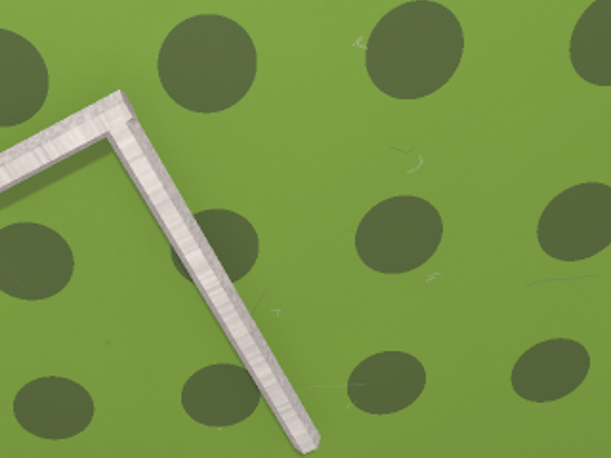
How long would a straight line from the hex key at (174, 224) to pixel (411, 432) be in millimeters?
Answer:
67
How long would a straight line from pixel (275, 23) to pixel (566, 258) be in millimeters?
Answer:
67
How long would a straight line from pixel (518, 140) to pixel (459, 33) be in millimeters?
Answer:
21
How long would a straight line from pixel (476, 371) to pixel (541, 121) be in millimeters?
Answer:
49
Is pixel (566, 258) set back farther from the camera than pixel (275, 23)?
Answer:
yes
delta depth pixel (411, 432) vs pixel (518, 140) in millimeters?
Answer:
24
